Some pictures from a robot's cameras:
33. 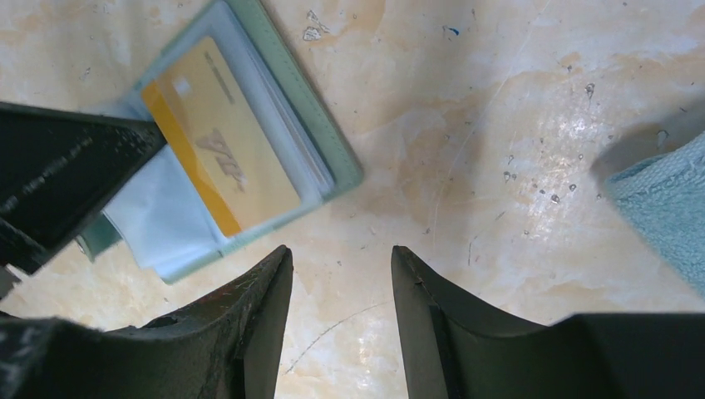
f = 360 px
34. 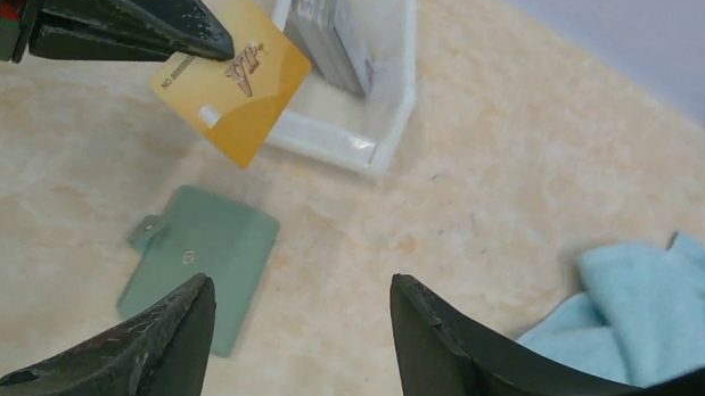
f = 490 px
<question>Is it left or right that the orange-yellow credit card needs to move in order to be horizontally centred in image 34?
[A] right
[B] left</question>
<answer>A</answer>
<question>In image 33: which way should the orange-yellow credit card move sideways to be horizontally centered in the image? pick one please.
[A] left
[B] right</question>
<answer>B</answer>
